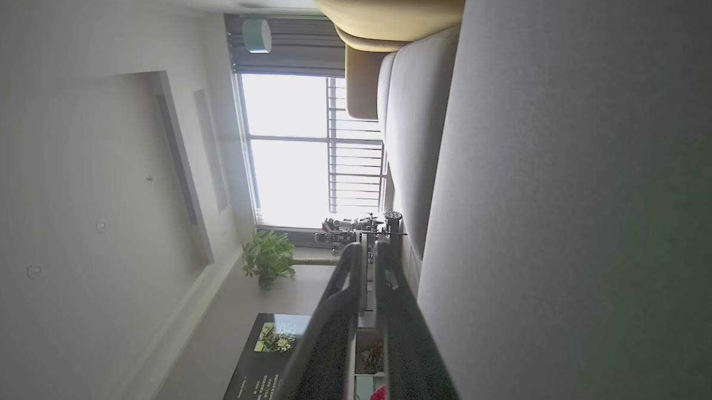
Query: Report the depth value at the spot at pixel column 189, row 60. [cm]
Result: 300.8 centimetres
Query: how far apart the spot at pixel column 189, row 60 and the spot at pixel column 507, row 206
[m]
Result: 3.616 metres
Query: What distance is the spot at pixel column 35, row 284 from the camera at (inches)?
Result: 67.2 inches
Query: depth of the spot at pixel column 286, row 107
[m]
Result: 3.606 metres
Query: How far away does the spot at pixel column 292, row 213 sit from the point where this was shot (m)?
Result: 4.213 metres
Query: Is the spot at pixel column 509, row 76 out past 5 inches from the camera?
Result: Yes
